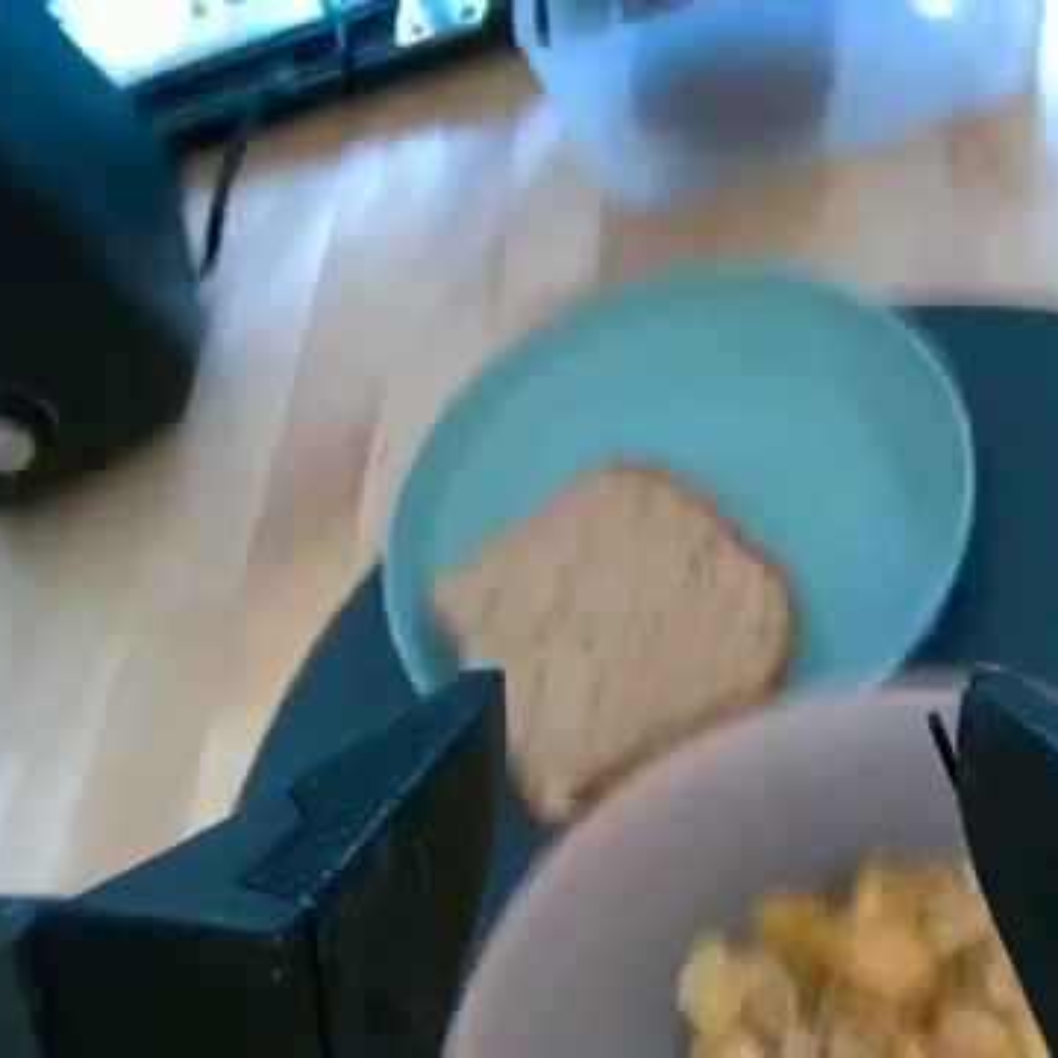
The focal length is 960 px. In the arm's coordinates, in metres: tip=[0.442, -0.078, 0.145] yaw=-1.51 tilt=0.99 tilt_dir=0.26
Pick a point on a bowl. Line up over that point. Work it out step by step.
Bowl: at (859, 886)
Spot straight below the gripper: (845, 937)
Error right in the picture ≈ 0.005 m
Error up in the picture ≈ 0.011 m
Picture right, in the arm's axes = (cos(yaw), sin(yaw)) = (cos(-1.51), sin(-1.51)) = (0.061, -0.998)
Picture up, in the arm's axes = (-sin(yaw), cos(yaw)) = (0.998, 0.061)
Move = error right × picture right + error up × picture up = 0.005 × (0.061, -0.998) + 0.011 × (0.998, 0.061) = (0.011, -0.004) m
Goal = tip + move = (0.442, -0.078) + (0.011, -0.004) = (0.453, -0.082) m
Distance to move = √(0.011² + (-0.004)²) = 0.012 m
Lined up already (within 0.02 m)? 0.012 < 0.02, so yes
